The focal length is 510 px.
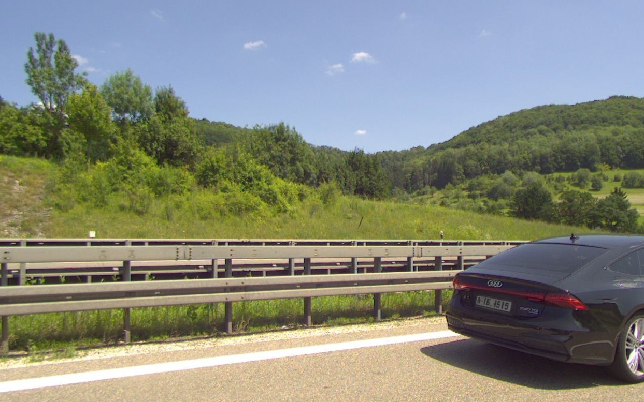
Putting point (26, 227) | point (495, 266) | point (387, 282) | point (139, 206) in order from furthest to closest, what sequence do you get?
1. point (139, 206)
2. point (26, 227)
3. point (387, 282)
4. point (495, 266)

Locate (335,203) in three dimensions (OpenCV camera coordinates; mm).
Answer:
(1026, 157, 38625)

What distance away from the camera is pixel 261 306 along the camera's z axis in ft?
26.0

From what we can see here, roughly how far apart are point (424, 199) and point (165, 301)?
140 feet

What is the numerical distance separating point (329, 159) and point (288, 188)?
3389cm

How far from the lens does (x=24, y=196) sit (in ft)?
92.5

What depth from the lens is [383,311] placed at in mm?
8707

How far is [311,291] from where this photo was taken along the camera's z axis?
740cm

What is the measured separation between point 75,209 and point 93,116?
8882 millimetres

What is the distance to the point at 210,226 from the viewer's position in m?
30.1

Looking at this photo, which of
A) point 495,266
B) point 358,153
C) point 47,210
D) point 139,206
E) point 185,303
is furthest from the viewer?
point 358,153

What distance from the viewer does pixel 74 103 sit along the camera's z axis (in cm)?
3365

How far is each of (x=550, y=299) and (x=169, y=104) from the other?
163 feet

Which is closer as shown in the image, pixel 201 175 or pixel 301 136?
pixel 201 175

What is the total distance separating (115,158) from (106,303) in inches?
1177

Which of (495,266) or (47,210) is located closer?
(495,266)

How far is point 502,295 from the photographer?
15.8 feet

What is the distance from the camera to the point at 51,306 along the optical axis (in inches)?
224

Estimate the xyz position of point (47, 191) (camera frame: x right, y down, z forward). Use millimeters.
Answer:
(-15754, -491, 29362)

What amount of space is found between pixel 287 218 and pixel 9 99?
34.4 meters

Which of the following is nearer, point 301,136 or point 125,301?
point 125,301

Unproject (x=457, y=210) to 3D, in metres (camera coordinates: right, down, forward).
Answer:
(11.61, 0.80, 43.83)

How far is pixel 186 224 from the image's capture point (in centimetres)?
2950
